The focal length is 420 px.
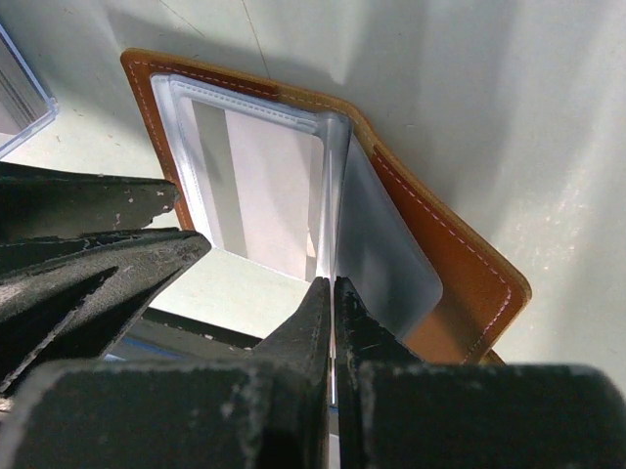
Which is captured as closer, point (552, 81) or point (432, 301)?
point (552, 81)

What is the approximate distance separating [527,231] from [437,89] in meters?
0.06

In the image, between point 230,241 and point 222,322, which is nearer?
point 230,241

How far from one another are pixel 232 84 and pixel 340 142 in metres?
0.04

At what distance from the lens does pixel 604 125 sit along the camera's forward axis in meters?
0.11

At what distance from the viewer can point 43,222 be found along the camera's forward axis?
163 millimetres

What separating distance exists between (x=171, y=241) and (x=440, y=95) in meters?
0.11

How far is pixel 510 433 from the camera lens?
30 mm

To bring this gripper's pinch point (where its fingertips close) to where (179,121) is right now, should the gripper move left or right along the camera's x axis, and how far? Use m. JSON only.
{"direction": "left", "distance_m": 0.056}

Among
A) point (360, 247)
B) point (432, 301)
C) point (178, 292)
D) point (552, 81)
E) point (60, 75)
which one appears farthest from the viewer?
point (178, 292)

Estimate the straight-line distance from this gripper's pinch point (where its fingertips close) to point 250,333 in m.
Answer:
0.17

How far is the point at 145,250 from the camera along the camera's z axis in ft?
0.50

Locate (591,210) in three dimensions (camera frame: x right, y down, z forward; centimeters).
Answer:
(8.6, -0.7, 12.4)

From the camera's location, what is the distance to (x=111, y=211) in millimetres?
176

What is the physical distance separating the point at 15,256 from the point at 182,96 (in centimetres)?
7.1

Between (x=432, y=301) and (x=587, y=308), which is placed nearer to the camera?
(x=432, y=301)

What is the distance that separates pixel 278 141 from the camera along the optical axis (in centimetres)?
14.3

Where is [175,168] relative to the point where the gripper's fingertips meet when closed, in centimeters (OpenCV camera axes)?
(-6.5, -4.6, 3.1)

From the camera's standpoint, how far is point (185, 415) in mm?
32

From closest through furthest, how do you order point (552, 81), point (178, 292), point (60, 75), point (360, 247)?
point (552, 81) < point (360, 247) < point (60, 75) < point (178, 292)

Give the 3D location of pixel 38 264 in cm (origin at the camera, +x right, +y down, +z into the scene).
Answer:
(-8.2, 0.9, 12.9)

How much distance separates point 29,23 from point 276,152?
0.11 m

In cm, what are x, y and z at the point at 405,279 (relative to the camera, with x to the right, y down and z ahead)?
(3.0, 1.5, 13.3)

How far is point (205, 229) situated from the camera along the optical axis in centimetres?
20.0

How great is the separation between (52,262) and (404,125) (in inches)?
4.58

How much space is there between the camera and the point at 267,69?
13.7 centimetres

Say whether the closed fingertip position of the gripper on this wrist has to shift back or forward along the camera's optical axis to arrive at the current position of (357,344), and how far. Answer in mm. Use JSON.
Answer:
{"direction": "back", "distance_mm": 63}
